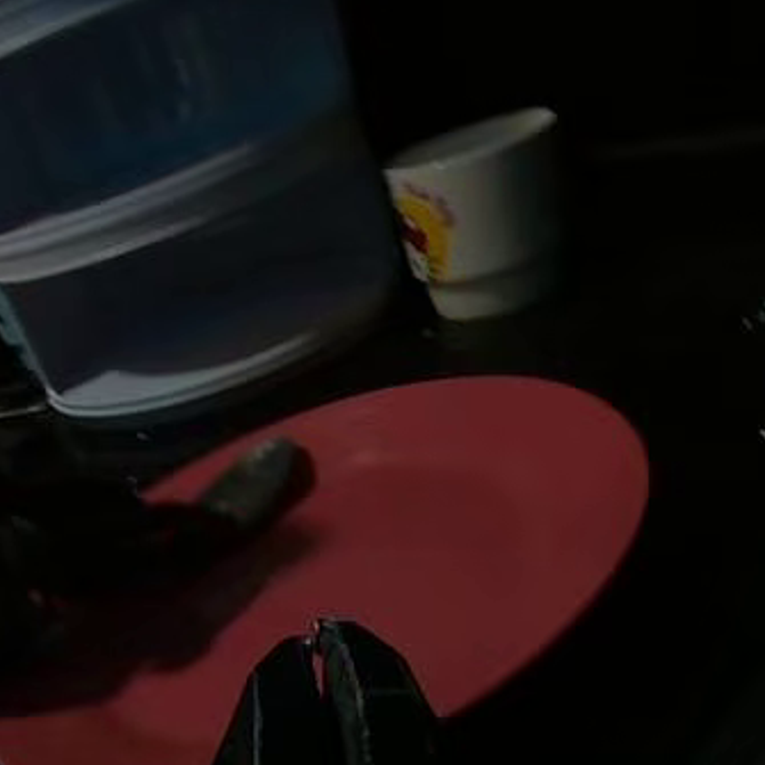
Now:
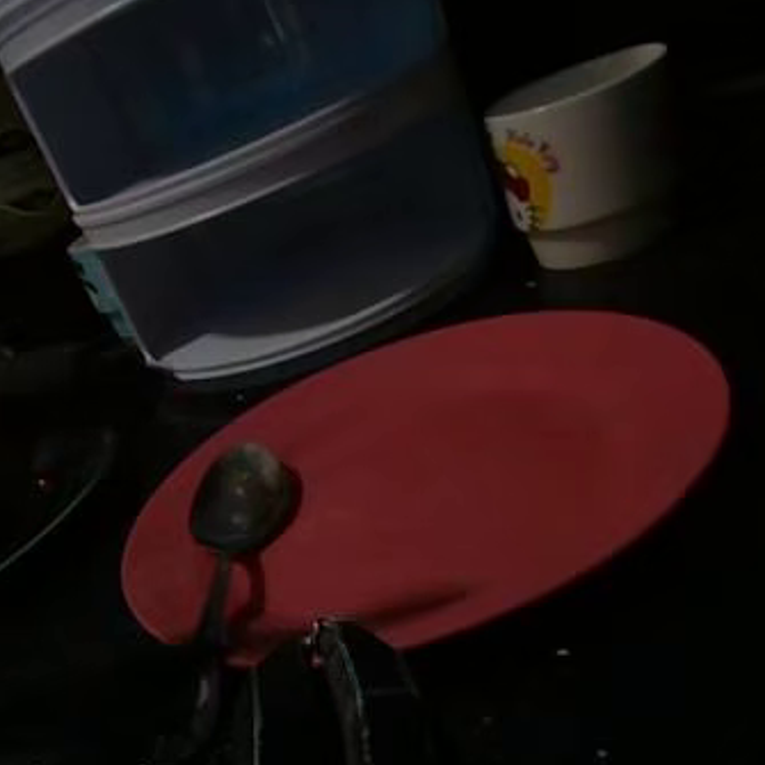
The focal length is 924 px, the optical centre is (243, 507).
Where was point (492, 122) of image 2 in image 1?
[391, 174]
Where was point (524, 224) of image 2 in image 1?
[422, 274]
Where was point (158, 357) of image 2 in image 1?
[63, 392]
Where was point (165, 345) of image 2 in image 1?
[71, 379]
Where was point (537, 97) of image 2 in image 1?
[437, 153]
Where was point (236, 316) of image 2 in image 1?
[142, 353]
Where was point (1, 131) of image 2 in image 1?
out of view
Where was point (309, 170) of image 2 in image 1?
[214, 213]
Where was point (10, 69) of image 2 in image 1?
out of view
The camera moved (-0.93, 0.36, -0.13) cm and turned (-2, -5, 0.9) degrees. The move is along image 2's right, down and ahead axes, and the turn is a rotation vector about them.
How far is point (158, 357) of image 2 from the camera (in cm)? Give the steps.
Same point in image 1: (63, 392)
Lens distortion: small
Corrected for the turn = (63, 392) rotated by (2, 5, -0.9) degrees = (143, 363)
Disparity in x = 143 − 158 = -15 px
Pixels from centre = 143 − 243 = -100 px
Depth = (focal length × move right − pixels from centre × move ahead) ÷ disparity = (924 × (-0.93) − (-100) × (-0.13)) ÷ (-15) = (-859.32 − 13) ÷ (-15) = -872.32 ÷ (-15) = 58.2 cm
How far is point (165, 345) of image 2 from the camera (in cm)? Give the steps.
Same point in image 1: (71, 379)
Lens distortion: small
Corrected for the turn = (71, 379) rotated by (2, 5, -0.9) degrees = (150, 350)
Disparity in x = 150 − 165 = -15 px
Pixels from centre = 150 − 243 = -93 px
Depth = (focal length × move right − pixels from centre × move ahead) ÷ disparity = (924 × (-0.93) − (-93) × (-0.13)) ÷ (-15) = (-859.32 − 12.09) ÷ (-15) = -871.41 ÷ (-15) = 58.1 cm
